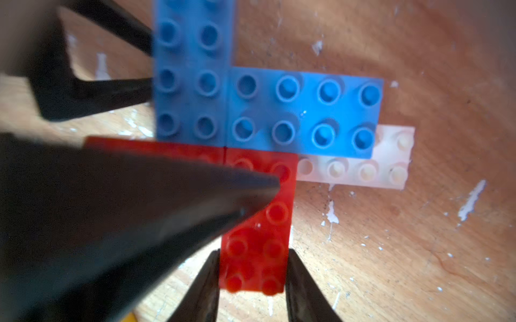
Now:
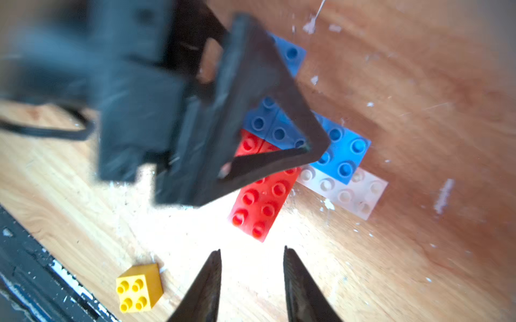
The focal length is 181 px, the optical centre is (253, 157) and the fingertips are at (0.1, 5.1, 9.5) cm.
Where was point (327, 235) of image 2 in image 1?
[329, 251]
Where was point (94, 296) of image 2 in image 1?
out of view
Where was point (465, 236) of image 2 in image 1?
[488, 243]
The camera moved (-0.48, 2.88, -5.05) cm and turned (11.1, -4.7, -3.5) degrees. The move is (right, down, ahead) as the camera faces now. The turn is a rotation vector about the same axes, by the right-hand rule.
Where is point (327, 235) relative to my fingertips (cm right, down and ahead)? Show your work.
Match in image 1: (329, 251)
Lens distortion: small
With the camera's turn undone = (329, 251) rotated by (-11.1, 4.7, 3.5) degrees = (351, 313)
Parallax in y = 313 - 235 = 78 px
Pixels from centre = 313 - 157 = 156 px
Depth = (focal length * move down - pixels from centre * move ahead) / parallax = (181 * 2.88 - 156 * (-5.05)) / 78 = (521.28 - (-787.8)) / 78 = 1309.08 / 78 = 16.8 cm
Right of the camera: about 6.9 cm
Down from the camera: about 6.7 cm
From the fingertips = (right, down, depth) - fingertips = (6.9, 6.7, 16.8) - (0.1, 5.1, 9.5) = (6.8, 1.6, 7.3) cm
If I closed now, would that point be between the fingertips? no
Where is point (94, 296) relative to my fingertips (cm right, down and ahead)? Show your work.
Match in image 1: out of view, so can't triangulate
Depth by eye: about 20.9 cm
Right of the camera: about -18.3 cm
Down from the camera: about 15.0 cm
From the fingertips = (right, down, depth) - fingertips = (-18.3, 15.0, 20.9) - (0.1, 5.1, 9.5) = (-18.4, 9.9, 11.4) cm
If I closed now, would that point be between the fingertips? no
